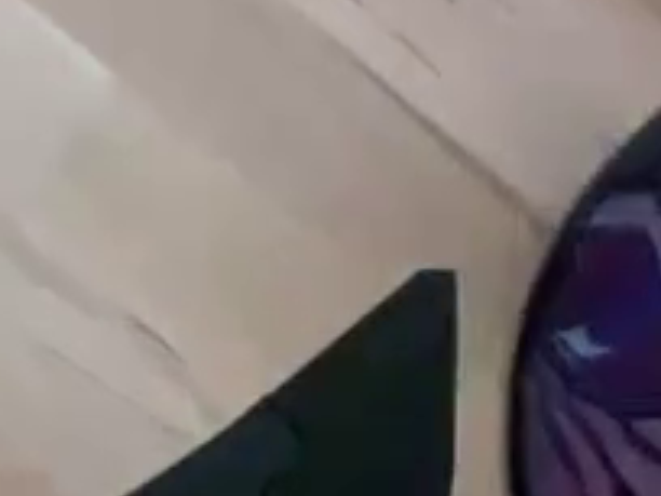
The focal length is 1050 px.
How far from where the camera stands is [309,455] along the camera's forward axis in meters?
0.068

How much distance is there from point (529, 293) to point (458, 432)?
4.0 cm

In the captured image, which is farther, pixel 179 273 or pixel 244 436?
pixel 179 273

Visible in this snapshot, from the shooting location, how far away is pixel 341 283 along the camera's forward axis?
275 millimetres

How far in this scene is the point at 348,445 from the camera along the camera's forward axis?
0.228ft

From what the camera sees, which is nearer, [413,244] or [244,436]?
[244,436]

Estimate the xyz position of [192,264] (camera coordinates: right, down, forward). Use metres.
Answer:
(-0.034, 0.003, 0.279)

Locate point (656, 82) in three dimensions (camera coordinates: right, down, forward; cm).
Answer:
(8.5, -4.3, 26.4)

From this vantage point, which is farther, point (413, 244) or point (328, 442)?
point (413, 244)

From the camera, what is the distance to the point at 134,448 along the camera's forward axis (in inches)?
11.14

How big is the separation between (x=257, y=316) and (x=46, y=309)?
0.054 metres

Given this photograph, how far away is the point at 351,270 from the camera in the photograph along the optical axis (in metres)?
0.275

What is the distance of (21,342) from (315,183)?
0.085 metres

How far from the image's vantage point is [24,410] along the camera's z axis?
11.22 inches

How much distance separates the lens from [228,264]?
278 mm

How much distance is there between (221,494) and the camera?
6.4 centimetres

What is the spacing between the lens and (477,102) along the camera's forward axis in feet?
0.883

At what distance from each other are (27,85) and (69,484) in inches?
4.02

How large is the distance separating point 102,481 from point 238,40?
0.117m

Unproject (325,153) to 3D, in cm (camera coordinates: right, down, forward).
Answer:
(-0.1, -2.5, 27.4)

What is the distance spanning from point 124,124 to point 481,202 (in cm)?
9.4
